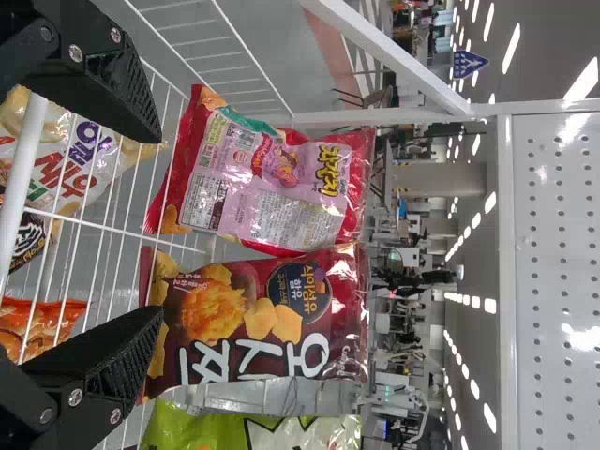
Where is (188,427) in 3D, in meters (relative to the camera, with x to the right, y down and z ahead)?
(-0.120, 0.215, 0.383)

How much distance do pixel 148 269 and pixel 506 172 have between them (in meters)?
0.387

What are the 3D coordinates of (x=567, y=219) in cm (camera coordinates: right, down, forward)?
(26.2, -0.3, 36.4)

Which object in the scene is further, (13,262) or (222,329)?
(13,262)

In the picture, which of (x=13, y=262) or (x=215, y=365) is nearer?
(x=215, y=365)

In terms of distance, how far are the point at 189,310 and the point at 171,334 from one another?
0.095 ft

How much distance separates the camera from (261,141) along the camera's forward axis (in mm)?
407

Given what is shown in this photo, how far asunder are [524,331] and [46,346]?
54.2 cm

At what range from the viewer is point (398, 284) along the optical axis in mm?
4243

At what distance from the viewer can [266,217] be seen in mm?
399

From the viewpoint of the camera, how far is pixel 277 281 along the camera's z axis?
14.88 inches

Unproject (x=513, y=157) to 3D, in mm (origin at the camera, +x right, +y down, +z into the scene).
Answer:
(223, -71, 392)

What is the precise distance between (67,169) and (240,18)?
2528mm

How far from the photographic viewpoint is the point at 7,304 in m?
0.415

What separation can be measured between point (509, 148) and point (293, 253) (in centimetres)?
26.0

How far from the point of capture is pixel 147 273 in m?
0.374

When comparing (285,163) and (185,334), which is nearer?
(185,334)

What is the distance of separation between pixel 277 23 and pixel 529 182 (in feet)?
10.694

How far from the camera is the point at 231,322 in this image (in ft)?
1.169

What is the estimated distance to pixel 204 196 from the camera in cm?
38.6

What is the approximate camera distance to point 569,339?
34.4 centimetres
